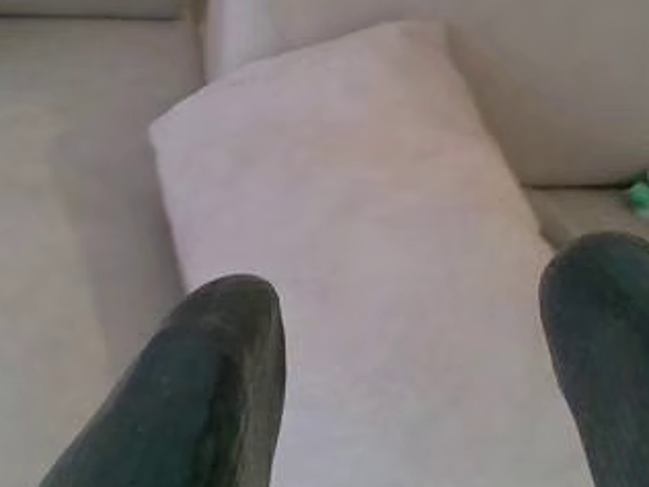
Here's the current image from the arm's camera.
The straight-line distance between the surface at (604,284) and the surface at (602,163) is 86.4 cm.
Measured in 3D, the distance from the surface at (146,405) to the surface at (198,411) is 0.5 cm.
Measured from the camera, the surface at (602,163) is 90.0 cm away.
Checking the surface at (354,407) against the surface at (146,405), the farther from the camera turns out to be the surface at (354,407).
